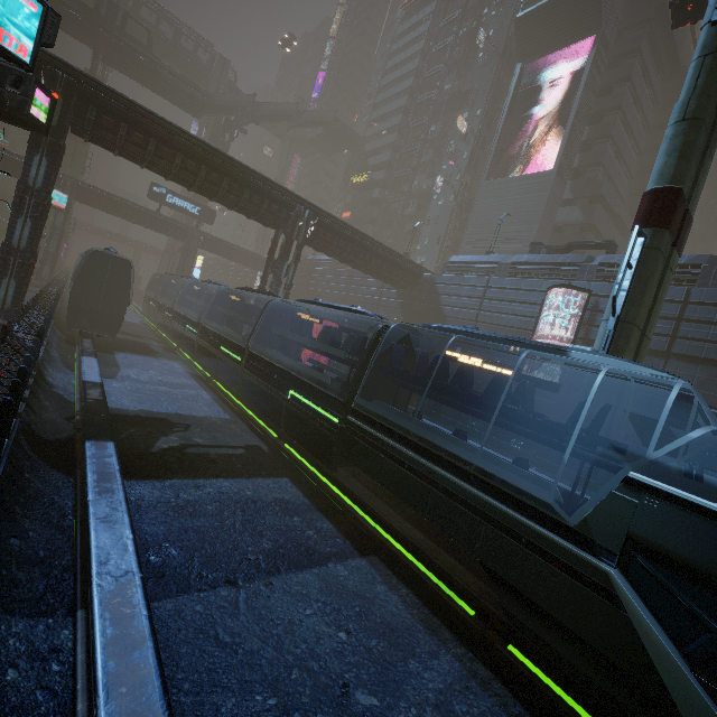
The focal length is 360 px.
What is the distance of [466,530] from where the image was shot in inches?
285

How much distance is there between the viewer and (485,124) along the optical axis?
163ft

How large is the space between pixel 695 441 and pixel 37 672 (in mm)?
24399

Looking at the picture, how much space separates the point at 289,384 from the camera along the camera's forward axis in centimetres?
1347

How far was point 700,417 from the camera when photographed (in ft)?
57.9

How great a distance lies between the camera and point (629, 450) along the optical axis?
63.9 feet

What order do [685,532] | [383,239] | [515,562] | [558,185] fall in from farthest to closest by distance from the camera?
[383,239] > [558,185] > [515,562] > [685,532]

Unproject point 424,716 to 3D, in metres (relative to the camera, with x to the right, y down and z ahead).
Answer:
(1.00, 5.44, 5.45)

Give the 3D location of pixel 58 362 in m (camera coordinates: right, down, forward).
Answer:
(-13.48, 0.18, 16.12)

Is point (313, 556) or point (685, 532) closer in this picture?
point (685, 532)

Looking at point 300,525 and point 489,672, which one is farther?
point 300,525

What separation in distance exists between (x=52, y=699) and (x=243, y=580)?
3.17 meters

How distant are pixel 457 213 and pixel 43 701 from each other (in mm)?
54410

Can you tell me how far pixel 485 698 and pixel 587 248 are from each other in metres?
29.1

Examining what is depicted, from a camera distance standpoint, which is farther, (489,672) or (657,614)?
(489,672)

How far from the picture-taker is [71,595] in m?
5.60

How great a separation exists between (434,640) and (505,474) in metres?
3.60

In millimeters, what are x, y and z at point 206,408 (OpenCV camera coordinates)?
(-7245, 2379, 17109)

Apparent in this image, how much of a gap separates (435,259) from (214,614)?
48.9 meters

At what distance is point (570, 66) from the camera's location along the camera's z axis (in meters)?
57.0

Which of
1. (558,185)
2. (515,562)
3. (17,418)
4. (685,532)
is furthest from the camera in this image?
(558,185)

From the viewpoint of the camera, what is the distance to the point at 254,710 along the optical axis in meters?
4.82

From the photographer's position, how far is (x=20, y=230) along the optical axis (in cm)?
1716
